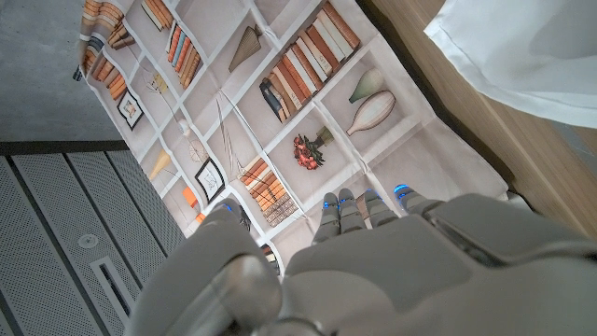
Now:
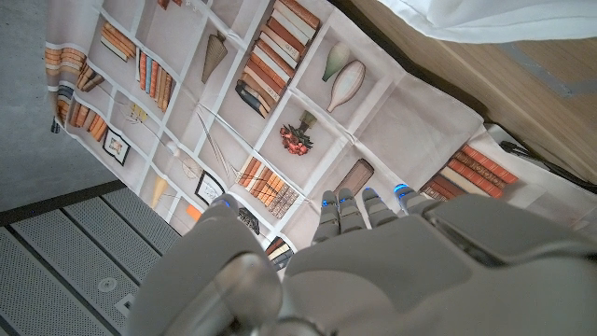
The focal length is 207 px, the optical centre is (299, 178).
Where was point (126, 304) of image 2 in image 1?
[101, 266]
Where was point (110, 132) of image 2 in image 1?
[128, 94]
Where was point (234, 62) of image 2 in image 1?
[265, 59]
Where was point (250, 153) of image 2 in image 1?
[259, 153]
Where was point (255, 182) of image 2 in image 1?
[256, 183]
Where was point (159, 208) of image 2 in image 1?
[157, 182]
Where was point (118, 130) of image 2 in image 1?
[136, 94]
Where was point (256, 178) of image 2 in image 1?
[259, 180]
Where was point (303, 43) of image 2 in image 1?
[338, 59]
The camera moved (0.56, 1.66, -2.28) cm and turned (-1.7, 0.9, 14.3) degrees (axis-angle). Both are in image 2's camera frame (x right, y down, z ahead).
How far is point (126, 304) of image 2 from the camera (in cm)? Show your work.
Same point in image 1: (101, 266)
Lens distortion: small, but non-square pixels can throw off triangulation
Depth ≈ 106.6 cm
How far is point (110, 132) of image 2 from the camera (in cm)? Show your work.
Same point in image 1: (128, 94)
Lens distortion: small, but non-square pixels can throw off triangulation
Depth ≈ 74.6 cm
